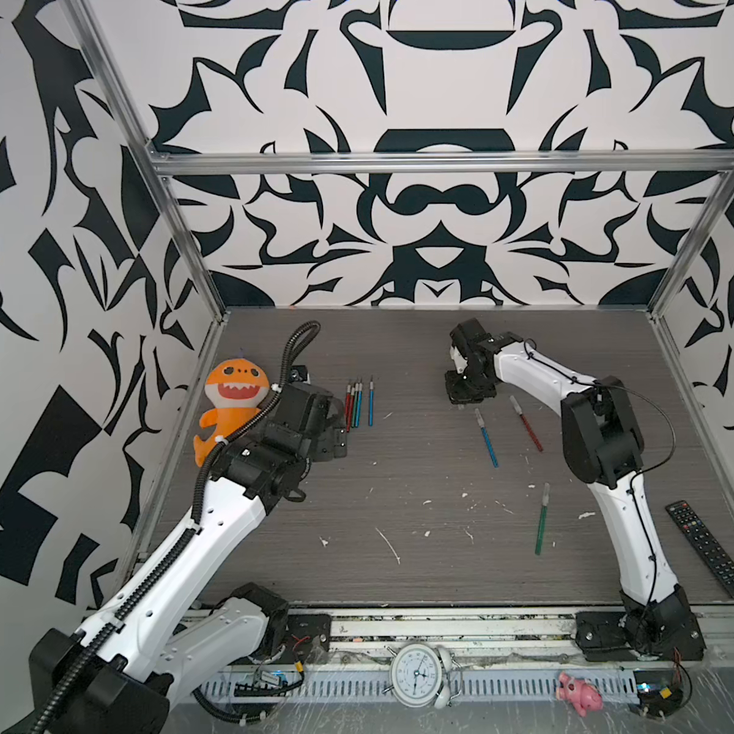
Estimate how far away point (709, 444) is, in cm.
104.2
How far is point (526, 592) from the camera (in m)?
0.81
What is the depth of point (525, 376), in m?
0.72
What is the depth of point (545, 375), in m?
0.69
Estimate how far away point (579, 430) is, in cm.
60.6
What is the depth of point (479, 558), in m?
0.84
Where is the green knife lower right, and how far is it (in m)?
(545, 498), 0.902 m
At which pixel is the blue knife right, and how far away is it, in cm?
(490, 448), 98.6 cm
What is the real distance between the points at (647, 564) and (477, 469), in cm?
36.6
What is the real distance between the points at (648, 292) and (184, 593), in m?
1.23
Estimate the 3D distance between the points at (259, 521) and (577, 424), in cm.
40.5
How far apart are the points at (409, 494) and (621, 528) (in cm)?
40.4
